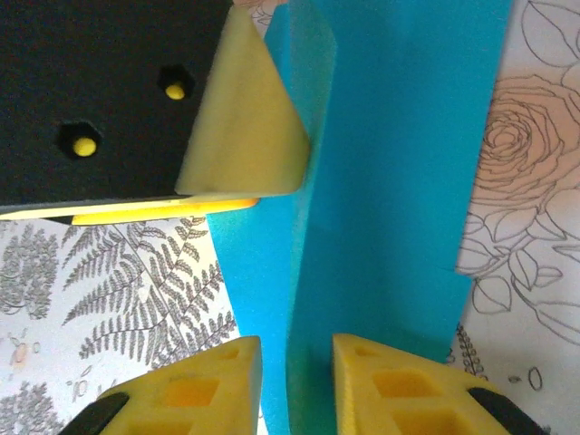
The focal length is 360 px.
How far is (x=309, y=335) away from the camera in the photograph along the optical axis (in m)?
0.097

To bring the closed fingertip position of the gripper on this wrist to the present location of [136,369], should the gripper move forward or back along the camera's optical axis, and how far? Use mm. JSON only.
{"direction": "forward", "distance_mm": 42}

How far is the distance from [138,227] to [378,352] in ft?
0.406

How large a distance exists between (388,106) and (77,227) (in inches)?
6.60

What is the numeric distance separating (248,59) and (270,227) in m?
0.067

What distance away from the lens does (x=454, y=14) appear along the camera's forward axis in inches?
4.28

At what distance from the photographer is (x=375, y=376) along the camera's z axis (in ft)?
0.227

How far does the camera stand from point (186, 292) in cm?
13.4

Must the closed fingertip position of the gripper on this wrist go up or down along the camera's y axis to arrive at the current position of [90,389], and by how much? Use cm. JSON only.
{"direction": "down", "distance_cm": 3.5}

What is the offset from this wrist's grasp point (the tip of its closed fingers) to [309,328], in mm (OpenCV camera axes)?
(3, -5, 4)

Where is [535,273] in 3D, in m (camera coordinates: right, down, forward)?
(0.057, 0.013, 0.082)

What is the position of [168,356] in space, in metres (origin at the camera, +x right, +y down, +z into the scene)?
(-0.046, 0.051, 0.129)

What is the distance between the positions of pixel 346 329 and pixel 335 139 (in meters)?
0.056

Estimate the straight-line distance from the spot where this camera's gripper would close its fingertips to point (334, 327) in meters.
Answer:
0.012

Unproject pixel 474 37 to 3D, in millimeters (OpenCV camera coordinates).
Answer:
(54, -54, 105)

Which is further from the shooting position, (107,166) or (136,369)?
(136,369)

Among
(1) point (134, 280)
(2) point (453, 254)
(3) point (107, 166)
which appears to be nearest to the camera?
(3) point (107, 166)

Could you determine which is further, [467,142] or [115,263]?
[115,263]

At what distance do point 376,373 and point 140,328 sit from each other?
10.5 centimetres

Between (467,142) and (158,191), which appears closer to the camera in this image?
(158,191)

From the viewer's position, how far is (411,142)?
0.337ft

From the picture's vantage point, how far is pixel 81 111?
52 millimetres

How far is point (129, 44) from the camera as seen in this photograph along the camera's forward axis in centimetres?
5.5

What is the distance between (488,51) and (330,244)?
0.240ft

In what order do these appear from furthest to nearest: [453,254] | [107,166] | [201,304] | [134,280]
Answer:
[134,280]
[201,304]
[453,254]
[107,166]

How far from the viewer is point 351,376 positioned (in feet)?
0.227

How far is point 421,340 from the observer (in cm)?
8.9
